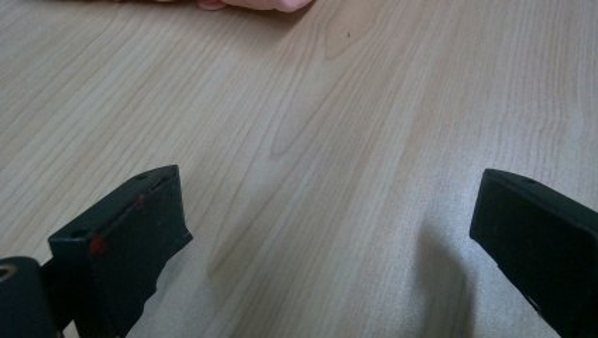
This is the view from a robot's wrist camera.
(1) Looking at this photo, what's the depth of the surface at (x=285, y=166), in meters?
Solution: 0.124 m
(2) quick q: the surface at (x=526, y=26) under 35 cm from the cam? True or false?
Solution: true
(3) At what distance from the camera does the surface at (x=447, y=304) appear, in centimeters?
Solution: 9.7 cm
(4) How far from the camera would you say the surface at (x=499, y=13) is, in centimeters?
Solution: 15.5 cm
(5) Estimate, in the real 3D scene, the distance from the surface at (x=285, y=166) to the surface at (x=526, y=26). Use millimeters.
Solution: 140 mm
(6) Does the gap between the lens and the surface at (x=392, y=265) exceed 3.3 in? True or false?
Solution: true
